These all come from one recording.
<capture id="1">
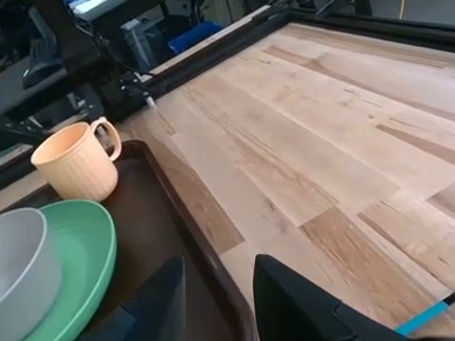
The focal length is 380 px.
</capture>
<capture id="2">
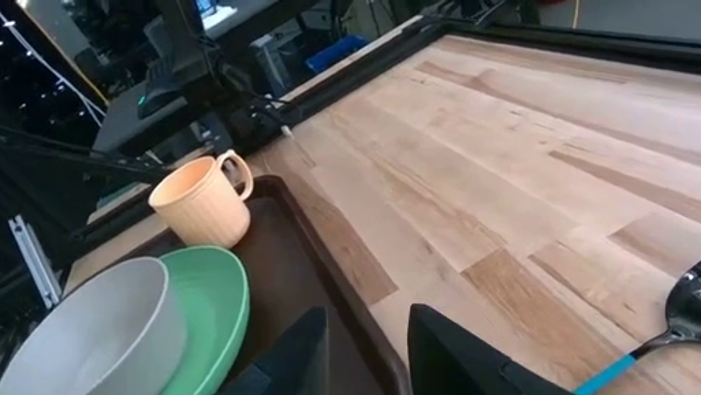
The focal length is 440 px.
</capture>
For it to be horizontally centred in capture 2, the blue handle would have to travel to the left.
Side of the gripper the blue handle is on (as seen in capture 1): right
